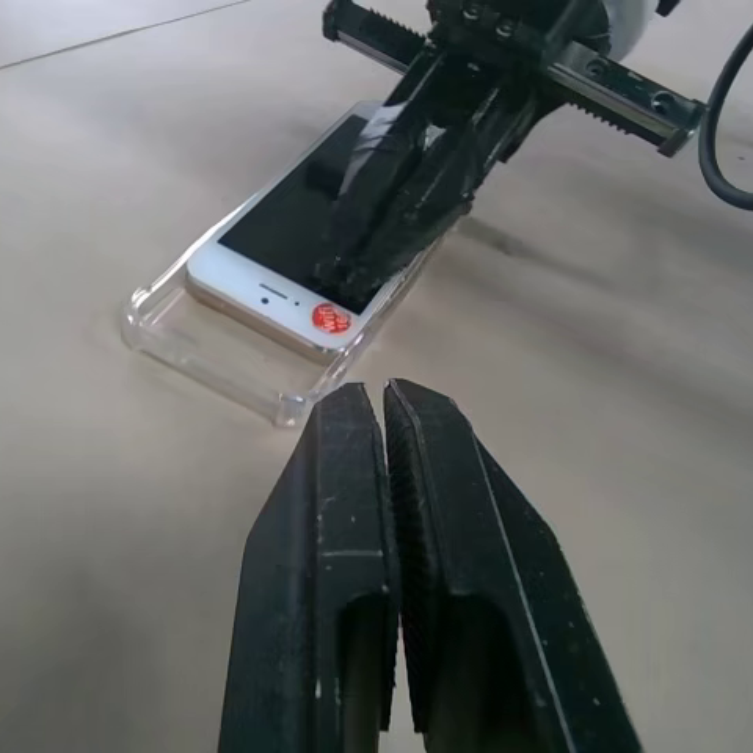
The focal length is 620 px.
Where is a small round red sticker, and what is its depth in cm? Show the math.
Location: (330, 320)
Opposite edges: (314, 311), (348, 327)
Apparent size = √((348 − 314)² + (327 − 311)²) = 38 px
Real size ≈ 1.1 cm
Distance = focal length × real size ÷ apparent size = 620 × 1.1 ÷ 38 = 17.9 cm
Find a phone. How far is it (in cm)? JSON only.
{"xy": [250, 270], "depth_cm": 18.3}
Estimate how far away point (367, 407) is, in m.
0.08
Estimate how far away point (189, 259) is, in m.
0.18
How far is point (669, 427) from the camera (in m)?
0.17
